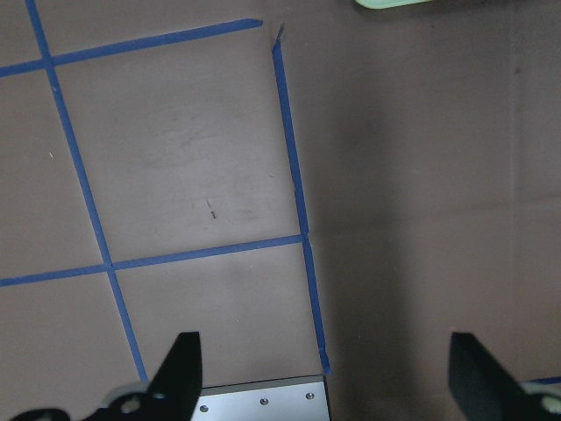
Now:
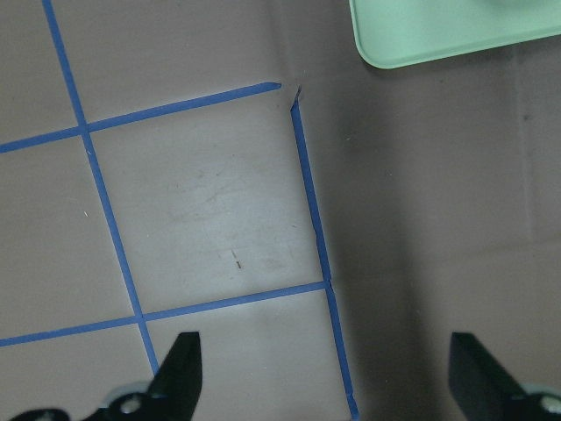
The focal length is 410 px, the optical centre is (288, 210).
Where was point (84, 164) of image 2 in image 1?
[49, 101]
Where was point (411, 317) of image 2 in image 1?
[388, 275]
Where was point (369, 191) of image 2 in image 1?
[351, 142]
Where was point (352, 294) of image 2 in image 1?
[329, 249]
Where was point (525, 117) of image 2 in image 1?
[517, 70]
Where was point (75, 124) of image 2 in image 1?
[39, 56]
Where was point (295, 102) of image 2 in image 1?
[277, 41]
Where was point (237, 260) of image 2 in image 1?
[211, 209]
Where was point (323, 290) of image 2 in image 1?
[299, 244]
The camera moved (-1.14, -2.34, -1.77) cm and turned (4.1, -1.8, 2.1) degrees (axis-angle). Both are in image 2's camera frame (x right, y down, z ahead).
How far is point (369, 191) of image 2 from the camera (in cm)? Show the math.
Match in image 1: (351, 142)
Lens distortion: small
Without the rotation = (351, 142) rotated by (-4.1, 1.8, -2.1) degrees = (362, 169)
Parallax in y = 169 - 191 = -22 px
Pixels from centre = 169 - 210 = -41 px
Depth = (focal length · move down - pixels from centre · move ahead) / parallax = (410 · (-2.34) - (-41) · (-1.77)) / (-22) = (-959.4 - 72.57) / (-22) = -1031.97 / (-22) = 46.9 cm
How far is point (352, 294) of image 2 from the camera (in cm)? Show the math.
Match in image 1: (329, 249)
Lens distortion: small
Without the rotation = (329, 249) rotated by (-4.1, 1.8, -2.1) degrees = (344, 277)
Parallax in y = 277 - 294 = -17 px
Pixels from centre = 277 - 210 = 67 px
Depth = (focal length · move down - pixels from centre · move ahead) / parallax = (410 · (-2.34) - 67 · (-1.77)) / (-17) = (-959.4 - (-118.59)) / (-17) = -840.81 / (-17) = 49.5 cm
